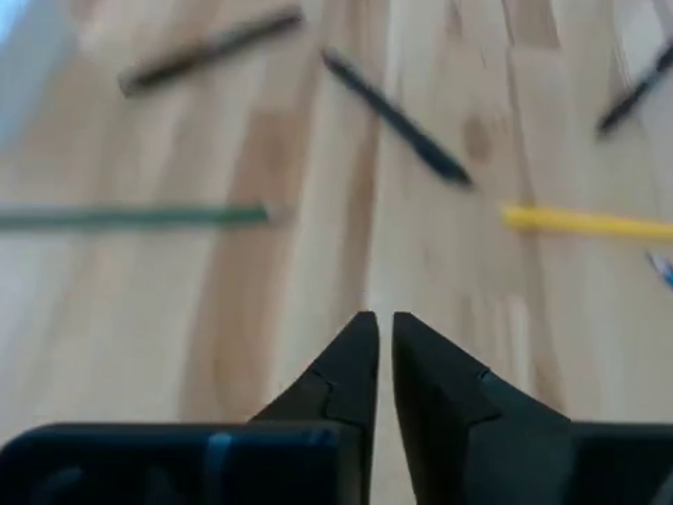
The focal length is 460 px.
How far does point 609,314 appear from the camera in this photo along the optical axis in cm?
24.8

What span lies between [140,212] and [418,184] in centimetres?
16.9

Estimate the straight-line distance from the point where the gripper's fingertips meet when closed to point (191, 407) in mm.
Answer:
151

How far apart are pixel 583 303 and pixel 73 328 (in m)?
0.277

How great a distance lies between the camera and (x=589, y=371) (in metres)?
0.234

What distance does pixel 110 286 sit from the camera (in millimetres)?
249

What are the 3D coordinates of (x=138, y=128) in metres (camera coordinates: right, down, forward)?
(-0.129, -0.081, 0.299)

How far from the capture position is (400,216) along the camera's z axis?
27.4 cm

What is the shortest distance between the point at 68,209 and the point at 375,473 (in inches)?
8.90

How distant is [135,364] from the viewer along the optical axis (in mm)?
231

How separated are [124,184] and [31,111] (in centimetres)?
8.7

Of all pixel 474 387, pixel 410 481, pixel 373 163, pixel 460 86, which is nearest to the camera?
pixel 474 387

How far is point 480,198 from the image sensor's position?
0.924ft

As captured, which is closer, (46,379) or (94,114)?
(46,379)

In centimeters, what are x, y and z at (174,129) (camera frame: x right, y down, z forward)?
(-10.6, -8.0, 30.0)

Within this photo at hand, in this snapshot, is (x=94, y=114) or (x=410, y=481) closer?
(x=410, y=481)

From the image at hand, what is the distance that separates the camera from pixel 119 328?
0.239m

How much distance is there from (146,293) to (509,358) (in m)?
0.197

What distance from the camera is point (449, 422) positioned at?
0.063 m

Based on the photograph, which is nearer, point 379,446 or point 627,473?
point 627,473

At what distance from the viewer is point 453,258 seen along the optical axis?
262 mm

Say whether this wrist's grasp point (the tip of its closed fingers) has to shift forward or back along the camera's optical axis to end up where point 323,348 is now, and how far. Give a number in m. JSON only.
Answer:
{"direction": "forward", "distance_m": 0.128}

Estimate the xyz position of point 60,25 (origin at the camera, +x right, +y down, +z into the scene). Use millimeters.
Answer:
(-189, -156, 316)

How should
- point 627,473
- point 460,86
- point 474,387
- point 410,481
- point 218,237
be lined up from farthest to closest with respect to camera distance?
1. point 460,86
2. point 218,237
3. point 410,481
4. point 474,387
5. point 627,473

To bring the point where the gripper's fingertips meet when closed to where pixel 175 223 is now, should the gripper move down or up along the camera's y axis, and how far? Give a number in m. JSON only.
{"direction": "up", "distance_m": 0.037}

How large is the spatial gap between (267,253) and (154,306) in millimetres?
66

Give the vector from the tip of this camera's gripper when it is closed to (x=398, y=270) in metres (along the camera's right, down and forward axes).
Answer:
(0.022, -0.010, 0.149)
